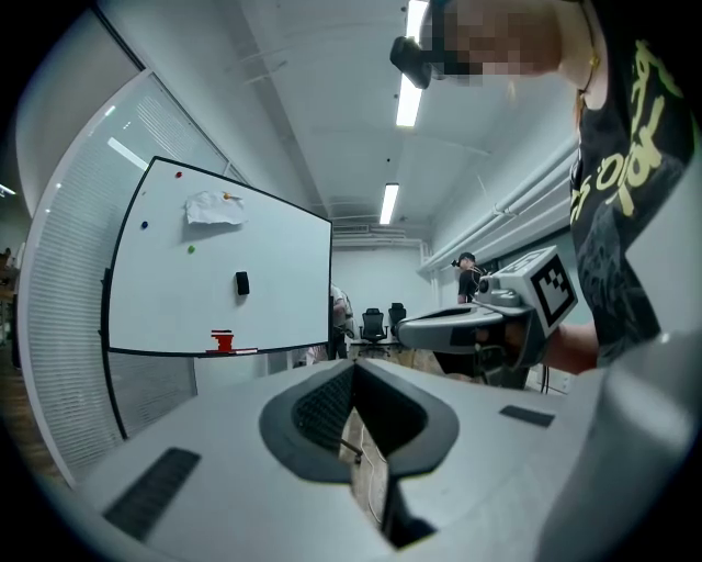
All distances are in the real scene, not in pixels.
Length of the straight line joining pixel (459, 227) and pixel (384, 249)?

176.1 centimeters

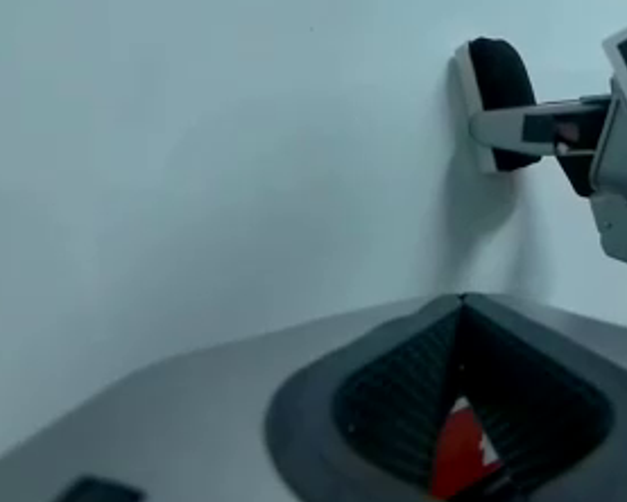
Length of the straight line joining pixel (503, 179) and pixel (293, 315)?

19.1 centimeters

